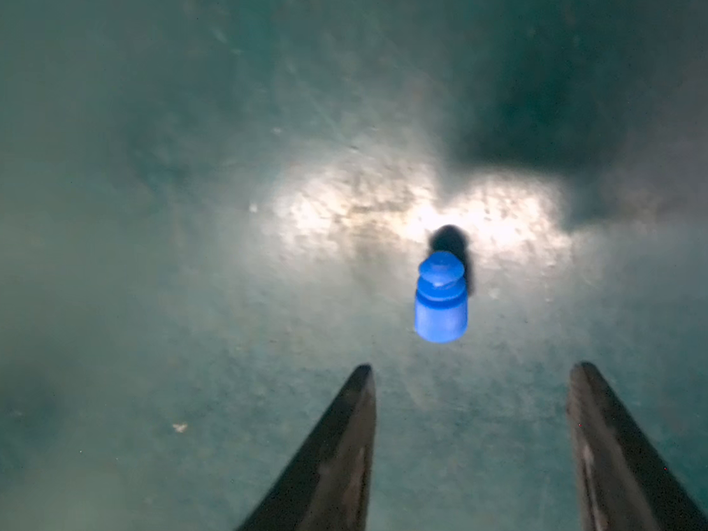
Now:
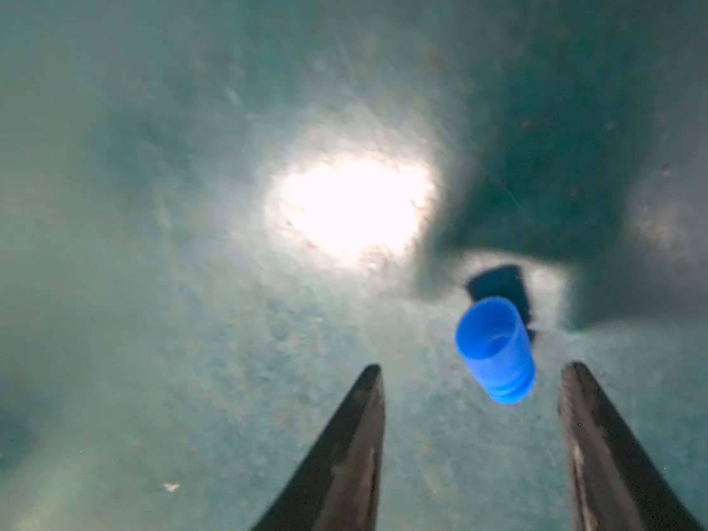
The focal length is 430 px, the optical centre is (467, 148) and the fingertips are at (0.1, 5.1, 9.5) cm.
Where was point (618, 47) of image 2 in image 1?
out of view
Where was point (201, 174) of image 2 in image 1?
[197, 112]
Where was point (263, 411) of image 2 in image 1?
[260, 337]
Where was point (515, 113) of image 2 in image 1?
[453, 27]
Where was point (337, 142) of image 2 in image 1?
[310, 70]
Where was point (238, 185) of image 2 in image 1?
[230, 118]
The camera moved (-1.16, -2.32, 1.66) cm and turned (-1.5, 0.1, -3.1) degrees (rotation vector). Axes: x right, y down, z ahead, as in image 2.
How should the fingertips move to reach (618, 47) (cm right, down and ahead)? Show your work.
Match in image 1: out of view, so can't triangulate
Depth ≈ 7.9 cm
Right of the camera ≈ 2.8 cm
Down from the camera ≈ -1.7 cm
Offset = (right, down, depth) - fingertips = (2.8, -1.7, 7.9) - (0.1, 5.1, 9.5) = (2.7, -6.8, -1.6) cm
Between the fingers? no
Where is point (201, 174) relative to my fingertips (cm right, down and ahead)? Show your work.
Match in image 1: (197, 112)
Lens distortion: small
With the camera's turn undone = (197, 112) rotated by (1.5, -0.1, 3.1) degrees = (198, 86)
Shift in y = 86 - 174 = -88 px
Pixels from centre = 86 - 148 = -62 px
Depth = (focal length · move down - pixels from centre · move ahead) / shift = (430 · (-2.32) - (-62) · 1.66) / (-88) = (-997.6 - (-102.92)) / (-88) = -894.68 / (-88) = 10.2 cm
Right of the camera = (x - centre x) · depth / focal length = (201 - 467) · 10.2 / 430 = -6.3 cm
Down from the camera = (y - centre y) · depth / focal length = (174 - 148) · 10.2 / 430 = 0.6 cm
Offset = (right, down, depth) - fingertips = (-6.3, 0.6, 10.2) - (0.1, 5.1, 9.5) = (-6.4, -4.5, 0.7) cm
Between the fingers? no
